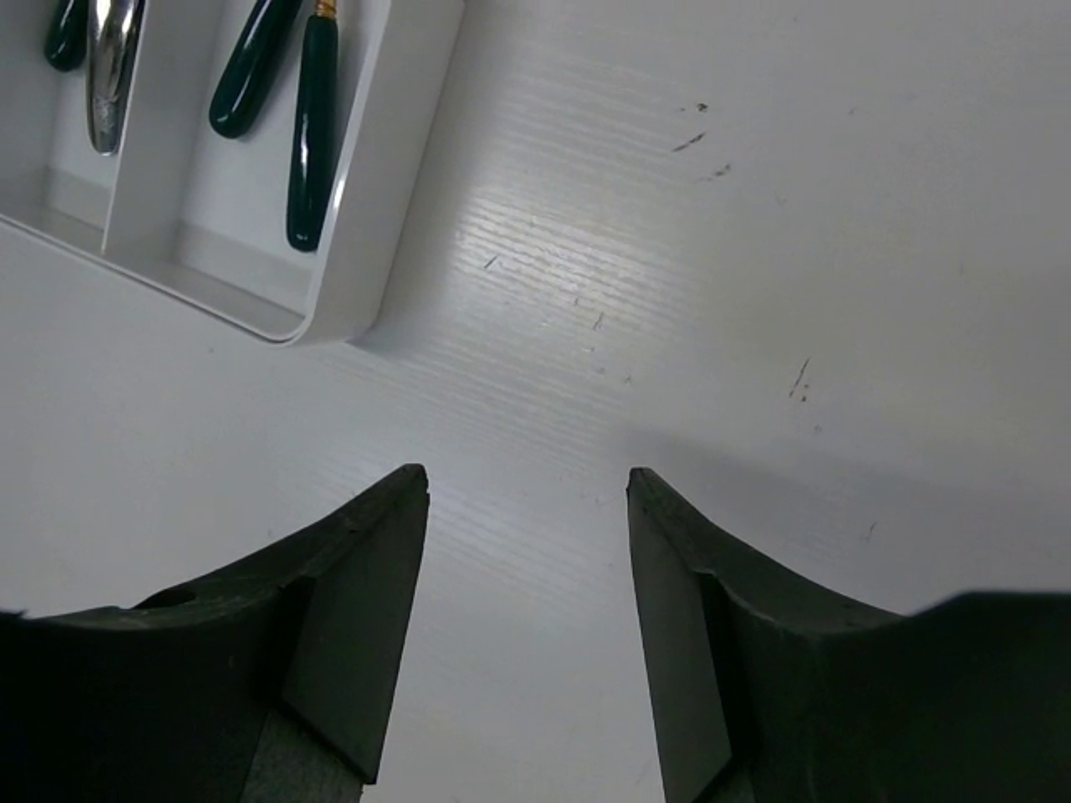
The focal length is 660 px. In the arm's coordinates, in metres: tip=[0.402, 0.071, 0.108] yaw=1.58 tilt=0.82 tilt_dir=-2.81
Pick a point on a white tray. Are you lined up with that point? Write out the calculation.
White tray: at (179, 213)
Where the gripper would land, going straight down: (617, 425)
Gap right in the image ≈ -0.191 m
Gap up in the image ≈ 0.084 m
Image right, in the arm's axes = (cos(yaw), sin(yaw)) = (cos(1.58), sin(1.58)) = (-0.009, 1.000)
Image up, in the arm's axes = (-sin(yaw), cos(yaw)) = (-1.000, -0.009)
Move = gap right × image right + gap up × image up = -0.191 × (-0.009, 1.000) + 0.084 × (-1.000, -0.009) = (-0.082, -0.192) m
Target = tip + move = (0.402, 0.071) + (-0.082, -0.192) = (0.320, -0.121) m
Length of the move = √((-0.082)² + (-0.192)²) = 0.209 m
Lined up (within 0.02 m)? 0.209 ≥ 0.02, so no
